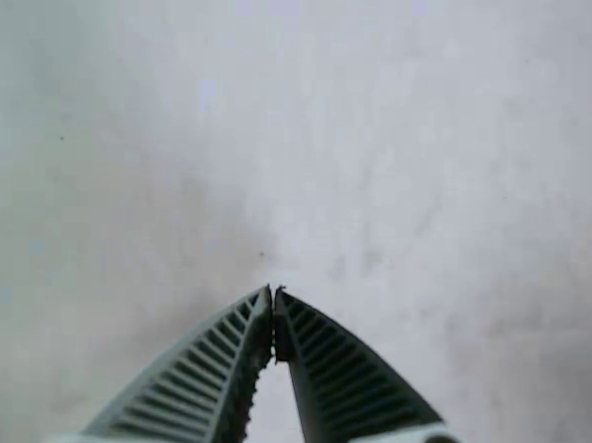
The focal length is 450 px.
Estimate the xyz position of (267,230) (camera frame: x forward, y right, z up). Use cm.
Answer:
(14.0, -0.9, -0.3)

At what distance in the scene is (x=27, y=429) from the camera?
0.138m

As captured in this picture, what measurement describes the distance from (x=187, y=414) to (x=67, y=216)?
84 millimetres

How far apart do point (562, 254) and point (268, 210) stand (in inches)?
3.67

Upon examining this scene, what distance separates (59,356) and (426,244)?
0.118 m

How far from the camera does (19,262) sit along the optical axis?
139mm

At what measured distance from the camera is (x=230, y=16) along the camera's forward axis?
141 millimetres

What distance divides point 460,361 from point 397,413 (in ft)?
0.212

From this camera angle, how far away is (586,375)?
0.141m

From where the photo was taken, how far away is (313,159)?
0.141m

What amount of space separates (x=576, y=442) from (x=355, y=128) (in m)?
0.121

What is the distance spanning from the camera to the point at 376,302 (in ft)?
0.460

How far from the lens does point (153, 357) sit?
0.139 meters

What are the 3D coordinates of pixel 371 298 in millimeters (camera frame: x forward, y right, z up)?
(140, 23, -24)

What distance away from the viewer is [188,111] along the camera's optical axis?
0.460 feet

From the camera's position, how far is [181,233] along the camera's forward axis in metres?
0.140

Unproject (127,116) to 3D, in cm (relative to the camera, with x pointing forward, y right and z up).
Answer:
(14.0, -5.2, 3.2)

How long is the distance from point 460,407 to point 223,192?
100 millimetres
